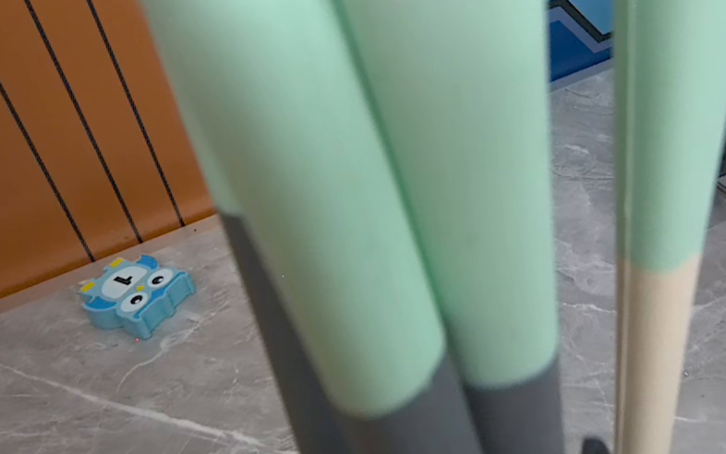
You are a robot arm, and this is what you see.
Distance from camera to point (75, 341): does it exceed 32 cm? (Y/N)
Y
Distance of point (69, 255) from the lens?
It's roughly 60.7 cm from the lens.
How far away from the viewer does point (214, 407) sit?
About 44.4 cm.
I'd like the distance from the camera to point (151, 162).
Depth: 58.9 cm.
Let me know the depth of point (710, 308).
It's about 39.7 cm away.
Would you say point (154, 368) lies more than 30 cm from where the camera is? (Y/N)
Y
